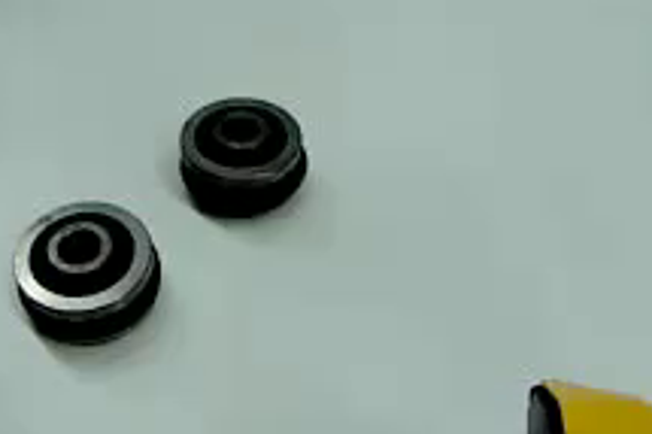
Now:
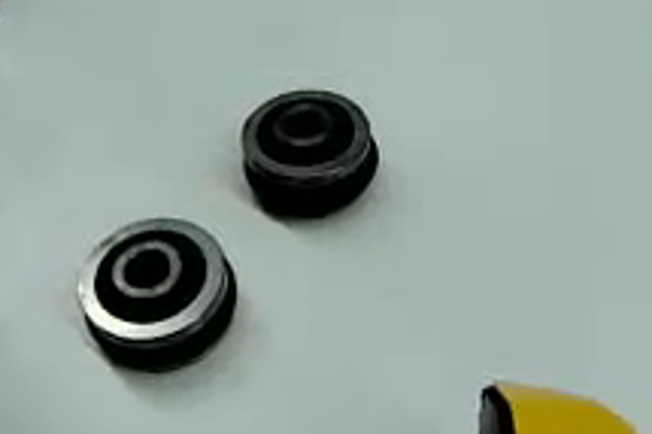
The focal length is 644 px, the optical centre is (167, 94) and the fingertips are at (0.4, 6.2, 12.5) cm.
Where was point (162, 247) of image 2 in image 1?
[95, 228]
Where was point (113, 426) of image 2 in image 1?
[34, 391]
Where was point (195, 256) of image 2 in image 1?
[125, 239]
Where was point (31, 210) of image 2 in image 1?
out of view
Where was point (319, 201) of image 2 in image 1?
[248, 202]
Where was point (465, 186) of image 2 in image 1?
[393, 197]
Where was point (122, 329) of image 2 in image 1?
[50, 299]
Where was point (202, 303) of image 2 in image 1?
[127, 283]
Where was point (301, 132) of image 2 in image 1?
[237, 136]
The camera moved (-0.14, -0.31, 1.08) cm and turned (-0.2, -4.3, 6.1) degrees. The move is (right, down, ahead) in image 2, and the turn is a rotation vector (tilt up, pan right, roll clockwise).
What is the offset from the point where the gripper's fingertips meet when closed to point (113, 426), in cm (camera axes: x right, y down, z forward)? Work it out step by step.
Same point in image 1: (34, 391)
Lens distortion: too large to triangulate
Depth by eye ≈ 15.6 cm
Right of the camera ≈ -1.4 cm
Down from the camera ≈ 8.9 cm
Offset = (right, down, depth) - fingertips = (-1.4, 8.9, 15.6) - (0.4, 6.2, 12.5) = (-1.8, 2.7, 3.1) cm
Would the fingertips close on that exact spot? no
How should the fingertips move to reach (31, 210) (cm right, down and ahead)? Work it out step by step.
Same point in image 1: out of view, so can't triangulate
Depth by eye ≈ 22.8 cm
Right of the camera = (x - centre x) · depth / focal length = (31 - 167) · 22.8 / 644 = -4.8 cm
Down from the camera = (y - centre y) · depth / focal length = (210 - 94) · 22.8 / 644 = 4.1 cm
Offset = (right, down, depth) - fingertips = (-4.8, 4.1, 22.8) - (0.4, 6.2, 12.5) = (-5.2, -2.1, 10.3) cm
Would the fingertips close on that exact spot? no
